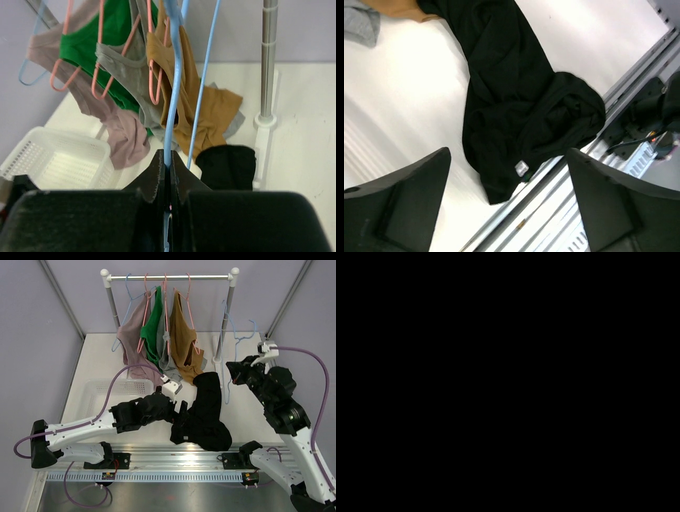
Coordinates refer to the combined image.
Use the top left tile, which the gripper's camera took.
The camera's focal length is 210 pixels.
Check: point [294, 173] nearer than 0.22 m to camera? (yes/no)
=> No.
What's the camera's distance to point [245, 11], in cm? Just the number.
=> 55.7
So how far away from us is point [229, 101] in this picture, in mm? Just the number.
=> 609
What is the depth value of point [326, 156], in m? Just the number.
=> 0.462
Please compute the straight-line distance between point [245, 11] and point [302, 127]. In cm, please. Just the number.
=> 34.6
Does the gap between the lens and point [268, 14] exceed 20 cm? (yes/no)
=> Yes.
